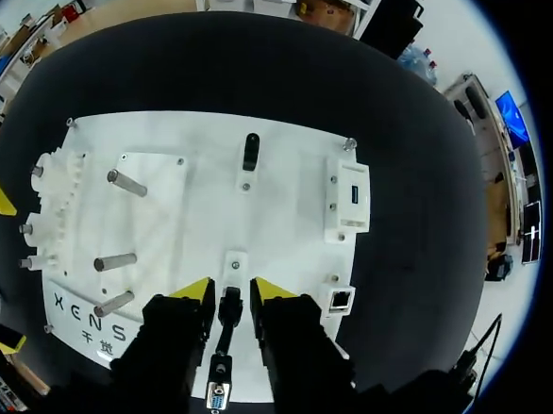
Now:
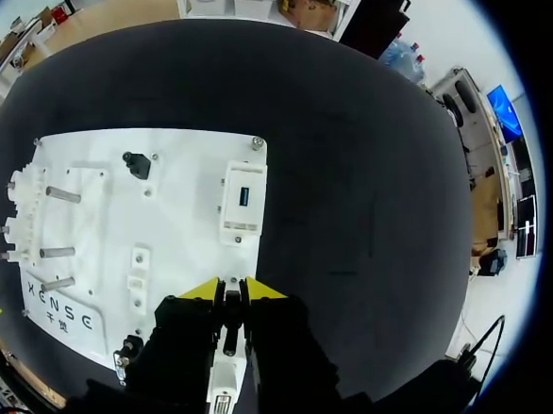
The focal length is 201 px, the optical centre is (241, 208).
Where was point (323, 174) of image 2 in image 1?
[393, 177]
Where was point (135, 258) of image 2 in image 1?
[230, 264]
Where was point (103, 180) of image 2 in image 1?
[183, 169]
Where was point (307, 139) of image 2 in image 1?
[379, 144]
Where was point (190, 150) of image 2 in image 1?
[287, 144]
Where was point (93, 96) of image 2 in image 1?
[146, 77]
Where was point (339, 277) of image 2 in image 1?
[404, 270]
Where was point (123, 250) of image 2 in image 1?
[208, 254]
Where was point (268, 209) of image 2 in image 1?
hidden
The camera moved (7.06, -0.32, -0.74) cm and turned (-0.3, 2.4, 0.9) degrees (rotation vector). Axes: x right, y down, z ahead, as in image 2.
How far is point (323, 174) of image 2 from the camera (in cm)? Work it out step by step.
Match in image 1: (393, 177)
Lens distortion: too large to triangulate
Depth ≈ 17.0 cm
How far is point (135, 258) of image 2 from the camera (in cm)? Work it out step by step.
Match in image 1: (230, 264)
Lens distortion: too large to triangulate
Depth ≈ 14.2 cm
